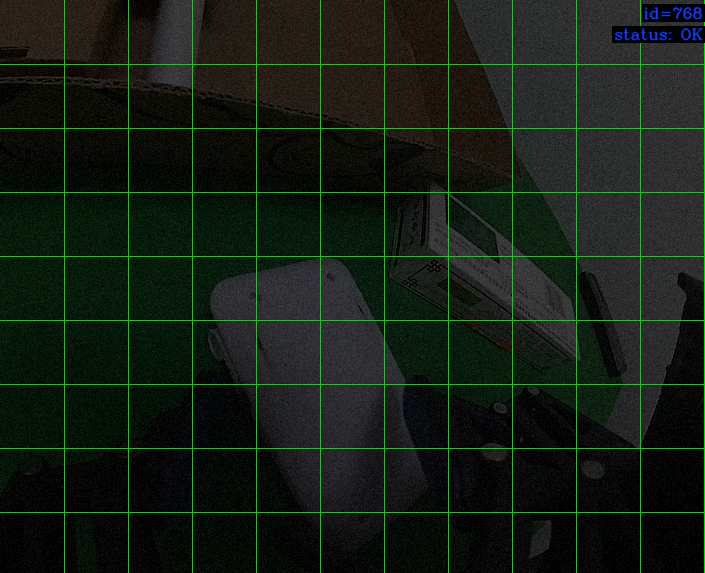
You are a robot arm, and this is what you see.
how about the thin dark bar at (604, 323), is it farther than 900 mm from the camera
no

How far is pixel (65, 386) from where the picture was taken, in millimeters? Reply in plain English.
98 mm or so.

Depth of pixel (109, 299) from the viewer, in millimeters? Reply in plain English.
Depth: 119 mm.

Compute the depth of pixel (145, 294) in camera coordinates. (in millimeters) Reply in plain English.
Somewhere near 129 mm.

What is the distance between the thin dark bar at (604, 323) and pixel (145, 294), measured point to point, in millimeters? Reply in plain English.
Just about 583 mm.

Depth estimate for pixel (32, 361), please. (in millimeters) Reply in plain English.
Its depth is about 92 mm.

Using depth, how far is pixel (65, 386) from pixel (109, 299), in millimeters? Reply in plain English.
Looks like 40 mm.

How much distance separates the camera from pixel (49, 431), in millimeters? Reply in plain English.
Depth: 89 mm.

